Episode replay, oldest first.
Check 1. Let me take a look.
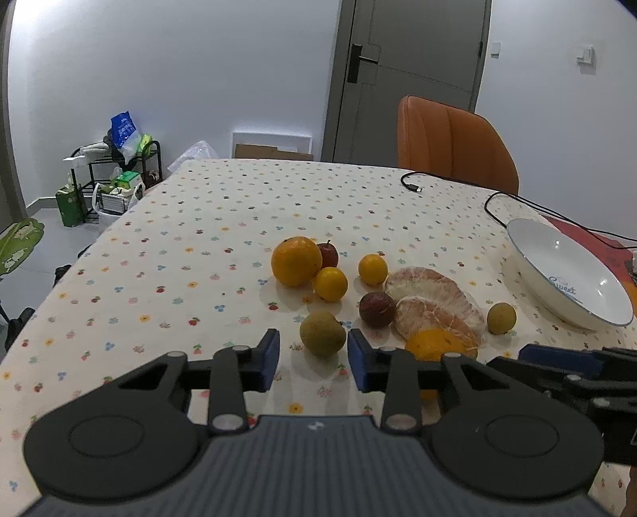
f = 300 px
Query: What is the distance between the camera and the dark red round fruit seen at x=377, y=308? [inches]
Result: 7.6 in
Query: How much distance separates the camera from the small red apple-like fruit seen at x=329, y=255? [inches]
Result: 9.5 in
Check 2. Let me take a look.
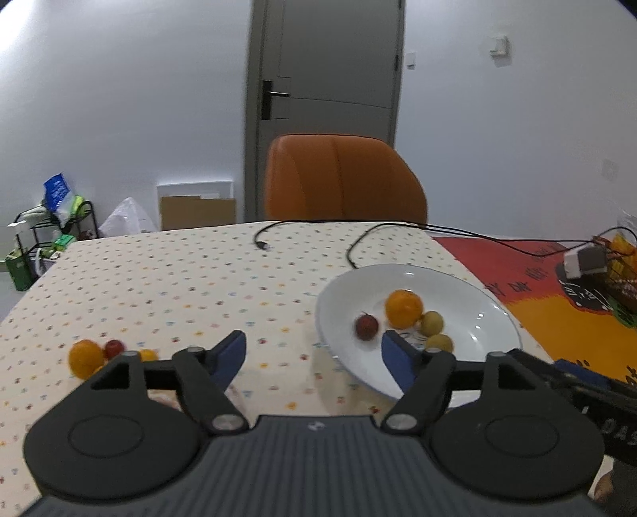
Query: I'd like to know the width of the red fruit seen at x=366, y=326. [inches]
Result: 1.0 in
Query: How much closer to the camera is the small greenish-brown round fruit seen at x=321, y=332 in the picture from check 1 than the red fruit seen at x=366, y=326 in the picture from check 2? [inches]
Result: 4.2 in
